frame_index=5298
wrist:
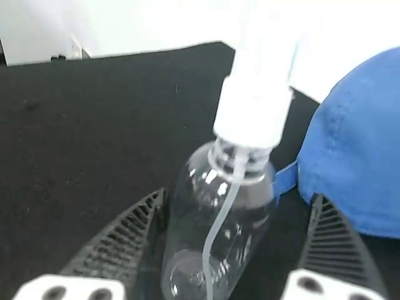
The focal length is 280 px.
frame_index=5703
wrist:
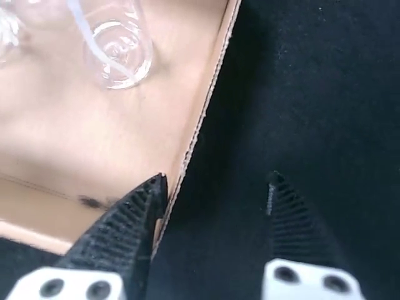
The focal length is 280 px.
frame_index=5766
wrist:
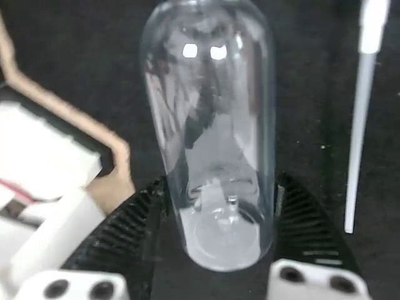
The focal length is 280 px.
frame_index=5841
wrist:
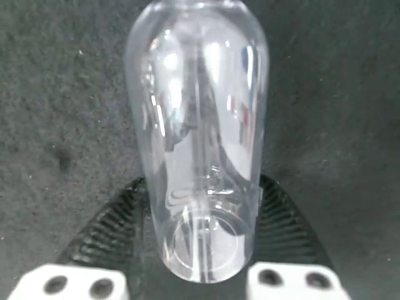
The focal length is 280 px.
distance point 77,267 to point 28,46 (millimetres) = 95
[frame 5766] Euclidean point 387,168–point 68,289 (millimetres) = 132
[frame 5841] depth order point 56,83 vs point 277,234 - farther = point 56,83
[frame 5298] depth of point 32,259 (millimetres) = 160
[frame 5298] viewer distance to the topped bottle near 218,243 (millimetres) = 117
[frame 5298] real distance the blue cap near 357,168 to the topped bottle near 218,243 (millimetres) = 120
